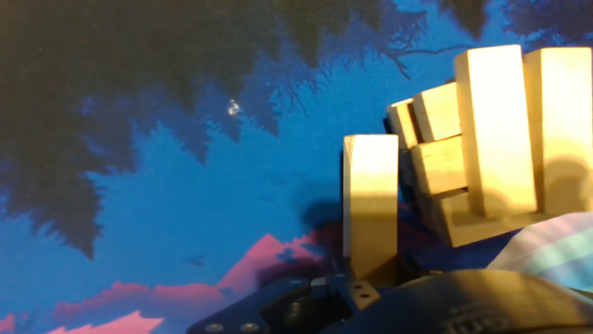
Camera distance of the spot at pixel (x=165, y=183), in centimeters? About 26.0 centimeters.
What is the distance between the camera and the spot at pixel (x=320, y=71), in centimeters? About 26.7 centimeters.
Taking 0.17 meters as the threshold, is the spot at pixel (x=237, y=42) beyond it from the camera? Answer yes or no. Yes.
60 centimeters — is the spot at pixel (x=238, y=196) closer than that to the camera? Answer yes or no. Yes.
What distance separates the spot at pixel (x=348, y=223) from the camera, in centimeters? About 19.4 centimeters.
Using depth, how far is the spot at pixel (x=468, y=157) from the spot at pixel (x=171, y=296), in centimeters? About 19.2 centimeters.
